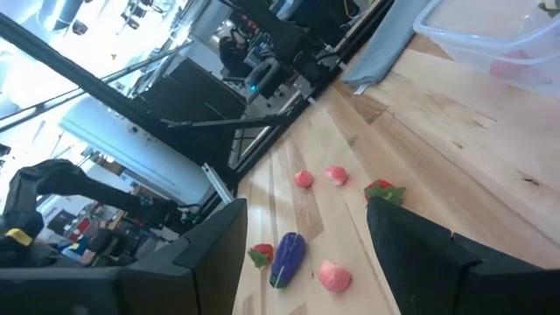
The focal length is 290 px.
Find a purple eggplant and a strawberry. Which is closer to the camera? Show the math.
Purple eggplant: pixel (290, 250), depth ≈ 36.8 cm
Strawberry: pixel (261, 253), depth ≈ 42.8 cm
Depths: 36.8 < 42.8
Closer: purple eggplant
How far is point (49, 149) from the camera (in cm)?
380.3
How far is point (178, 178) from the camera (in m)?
4.003
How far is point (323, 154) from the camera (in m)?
0.506
